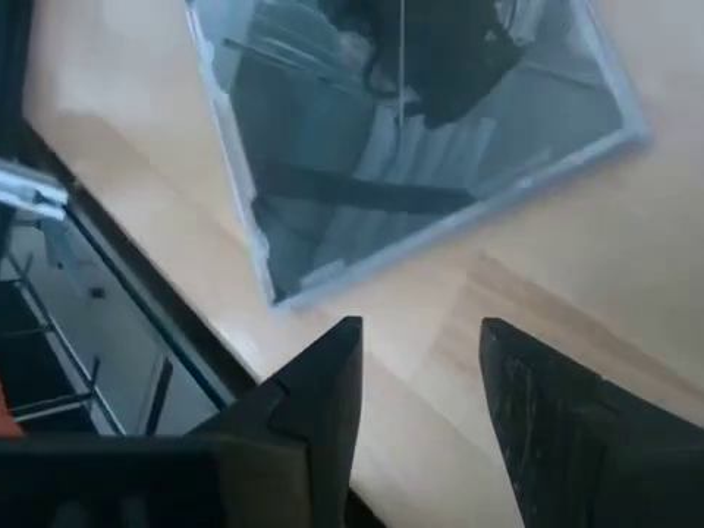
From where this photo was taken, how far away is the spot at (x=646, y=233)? About 100 millimetres
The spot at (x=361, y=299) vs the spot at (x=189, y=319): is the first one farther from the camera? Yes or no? No
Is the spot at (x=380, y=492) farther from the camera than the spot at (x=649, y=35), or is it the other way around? The spot at (x=380, y=492)
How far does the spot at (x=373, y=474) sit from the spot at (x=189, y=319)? About 118 millimetres
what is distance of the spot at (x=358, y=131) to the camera About 154 millimetres
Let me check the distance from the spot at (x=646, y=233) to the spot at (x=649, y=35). About 43 millimetres
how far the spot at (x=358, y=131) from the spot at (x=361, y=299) About 55 millimetres
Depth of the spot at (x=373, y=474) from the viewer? About 158 millimetres
